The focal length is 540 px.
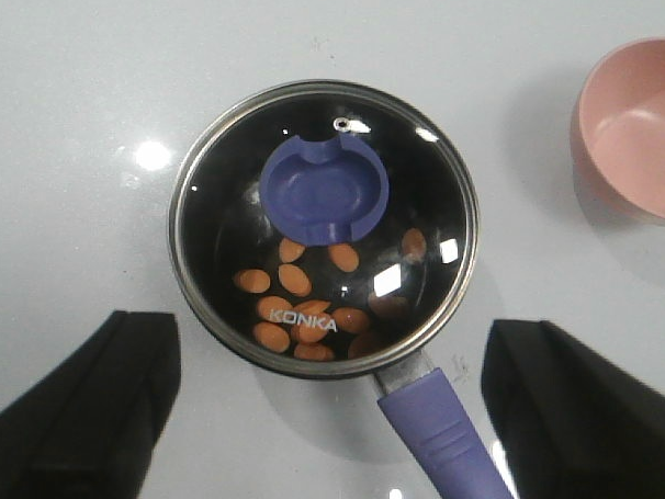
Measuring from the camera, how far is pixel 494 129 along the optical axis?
41.3 cm

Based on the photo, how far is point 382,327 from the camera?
0.357 meters

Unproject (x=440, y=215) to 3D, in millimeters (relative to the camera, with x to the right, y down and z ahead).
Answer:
(65, -21, 324)

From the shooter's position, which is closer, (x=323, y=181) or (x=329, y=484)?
(x=323, y=181)

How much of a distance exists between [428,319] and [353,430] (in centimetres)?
11.1

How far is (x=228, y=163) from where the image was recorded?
12.74 inches

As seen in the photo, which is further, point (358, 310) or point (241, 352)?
point (358, 310)

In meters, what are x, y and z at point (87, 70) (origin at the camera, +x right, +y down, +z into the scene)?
(-0.191, -0.139, 0.416)

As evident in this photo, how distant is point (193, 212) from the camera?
307mm

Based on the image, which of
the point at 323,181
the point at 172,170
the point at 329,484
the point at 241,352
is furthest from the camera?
the point at 172,170

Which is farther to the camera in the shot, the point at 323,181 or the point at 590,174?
the point at 590,174

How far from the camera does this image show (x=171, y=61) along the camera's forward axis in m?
0.420

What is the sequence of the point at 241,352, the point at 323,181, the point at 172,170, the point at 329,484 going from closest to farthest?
the point at 323,181 → the point at 241,352 → the point at 329,484 → the point at 172,170

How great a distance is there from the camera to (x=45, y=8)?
1.403 ft

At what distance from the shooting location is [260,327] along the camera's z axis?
0.350 meters

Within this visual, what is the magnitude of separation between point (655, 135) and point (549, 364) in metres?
0.379

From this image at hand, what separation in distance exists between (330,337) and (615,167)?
0.240 m

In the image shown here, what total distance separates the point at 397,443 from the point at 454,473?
9.4 cm

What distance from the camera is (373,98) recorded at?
31.6 centimetres

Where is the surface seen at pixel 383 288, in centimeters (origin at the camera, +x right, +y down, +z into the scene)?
(3.5, 2.7, 36.6)

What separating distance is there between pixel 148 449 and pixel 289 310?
0.270 m

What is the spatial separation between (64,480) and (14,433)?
0.40 inches

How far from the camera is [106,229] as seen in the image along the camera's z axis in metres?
0.385
